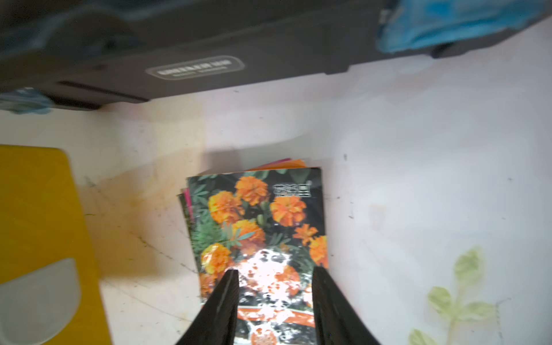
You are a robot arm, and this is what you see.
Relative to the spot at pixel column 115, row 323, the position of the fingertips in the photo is higher.
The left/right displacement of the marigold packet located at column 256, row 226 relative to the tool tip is 1.4 centimetres left.
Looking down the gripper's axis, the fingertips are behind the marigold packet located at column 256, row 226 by 4.9 centimetres.
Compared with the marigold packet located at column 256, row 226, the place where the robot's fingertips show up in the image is lower.
